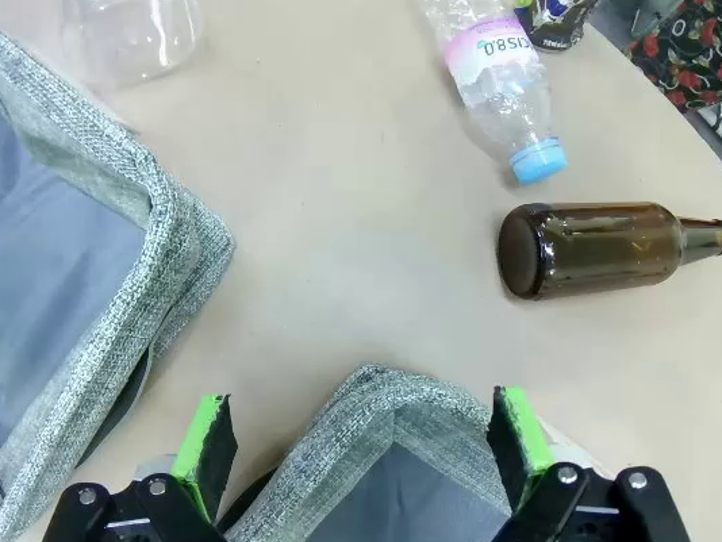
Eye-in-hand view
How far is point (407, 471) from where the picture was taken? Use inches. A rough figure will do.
It's 10 inches away.
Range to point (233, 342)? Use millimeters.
Close to 253 millimeters.
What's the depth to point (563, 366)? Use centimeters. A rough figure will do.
About 28 centimeters from the camera.
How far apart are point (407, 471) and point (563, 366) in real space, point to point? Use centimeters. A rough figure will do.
About 12 centimeters, straight-line.
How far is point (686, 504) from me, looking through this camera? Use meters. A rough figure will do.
Point (686, 504) sits about 0.29 meters away.
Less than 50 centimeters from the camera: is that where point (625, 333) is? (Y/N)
Y
